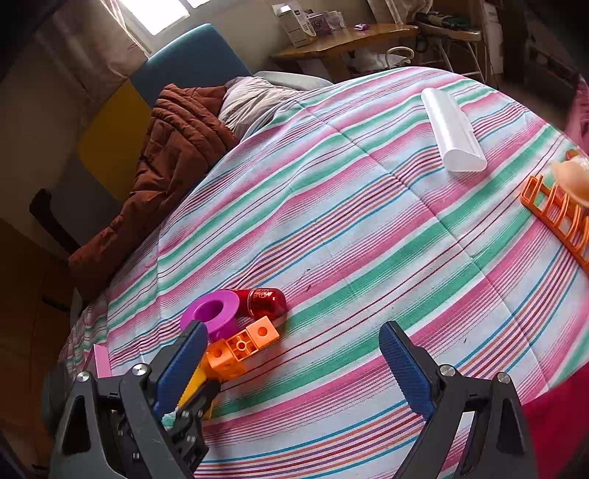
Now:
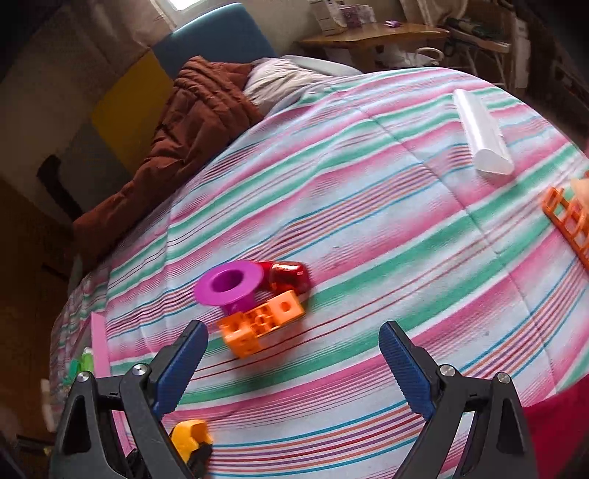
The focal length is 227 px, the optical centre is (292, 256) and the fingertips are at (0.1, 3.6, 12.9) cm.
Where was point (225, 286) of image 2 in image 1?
[208, 316]
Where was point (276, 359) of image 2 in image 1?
[259, 380]
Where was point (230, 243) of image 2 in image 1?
[214, 272]
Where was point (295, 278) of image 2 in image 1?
[270, 303]
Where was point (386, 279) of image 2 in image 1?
[358, 296]
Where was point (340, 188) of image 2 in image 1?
[311, 208]
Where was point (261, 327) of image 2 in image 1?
[242, 352]
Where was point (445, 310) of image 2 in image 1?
[419, 322]
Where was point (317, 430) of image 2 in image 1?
[305, 441]
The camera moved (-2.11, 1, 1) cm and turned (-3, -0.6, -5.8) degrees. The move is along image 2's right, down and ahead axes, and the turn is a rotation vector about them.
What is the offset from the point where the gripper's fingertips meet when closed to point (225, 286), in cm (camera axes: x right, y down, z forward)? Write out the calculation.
Match in image 1: (208, 316)
Lens distortion: too large to triangulate
Depth ≈ 17.5 cm
Right of the camera ≈ -5.4 cm
Down from the camera ≈ 2.4 cm
Offset = (right, down, depth) - fingertips = (-5.4, 2.4, 17.5) - (0.1, 3.6, 12.9) = (-5.5, -1.2, 4.6) cm
Between the fingers? no
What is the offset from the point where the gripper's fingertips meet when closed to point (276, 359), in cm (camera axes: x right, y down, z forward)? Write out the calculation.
Match in image 1: (259, 380)
Lens distortion: too large to triangulate
Depth ≈ 16.4 cm
Right of the camera ≈ -1.3 cm
Down from the camera ≈ 8.0 cm
Offset = (right, down, depth) - fingertips = (-1.3, 8.0, 16.4) - (0.1, 3.6, 12.9) = (-1.4, 4.4, 3.5) cm
Between the fingers? no
